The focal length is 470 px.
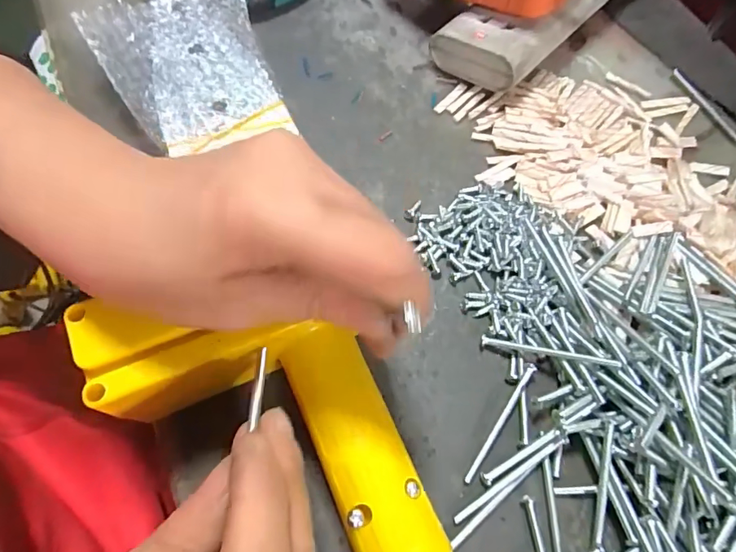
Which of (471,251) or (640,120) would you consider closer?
(471,251)

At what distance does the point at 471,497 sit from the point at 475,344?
7.0cm

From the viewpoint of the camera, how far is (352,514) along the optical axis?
0.555ft

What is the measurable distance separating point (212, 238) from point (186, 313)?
3.2 cm

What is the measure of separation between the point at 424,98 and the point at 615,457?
0.227 m

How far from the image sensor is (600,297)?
0.243 m

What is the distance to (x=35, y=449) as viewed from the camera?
295 mm

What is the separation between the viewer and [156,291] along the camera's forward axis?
0.148 meters

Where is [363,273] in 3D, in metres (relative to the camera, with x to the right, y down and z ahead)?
(-0.001, -0.001, 0.131)

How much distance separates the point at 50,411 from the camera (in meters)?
0.311

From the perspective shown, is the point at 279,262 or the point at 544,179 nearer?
the point at 279,262

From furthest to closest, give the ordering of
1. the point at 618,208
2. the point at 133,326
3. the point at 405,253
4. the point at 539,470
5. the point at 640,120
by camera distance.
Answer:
the point at 640,120
the point at 618,208
the point at 539,470
the point at 133,326
the point at 405,253

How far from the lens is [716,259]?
24.5cm

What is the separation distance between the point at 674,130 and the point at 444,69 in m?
0.148

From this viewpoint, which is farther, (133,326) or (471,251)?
(471,251)

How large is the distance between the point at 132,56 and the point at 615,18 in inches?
12.70

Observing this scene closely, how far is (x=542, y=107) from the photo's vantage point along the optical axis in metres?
0.292

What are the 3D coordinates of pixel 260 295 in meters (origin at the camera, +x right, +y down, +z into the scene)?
(-0.034, 0.006, 0.150)

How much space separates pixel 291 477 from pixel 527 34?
0.270 meters

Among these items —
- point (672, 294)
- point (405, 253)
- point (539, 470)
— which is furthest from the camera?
point (672, 294)

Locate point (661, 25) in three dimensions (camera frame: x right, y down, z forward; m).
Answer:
(0.208, -0.178, 0.336)

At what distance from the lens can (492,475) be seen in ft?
0.675

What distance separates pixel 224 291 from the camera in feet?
0.484
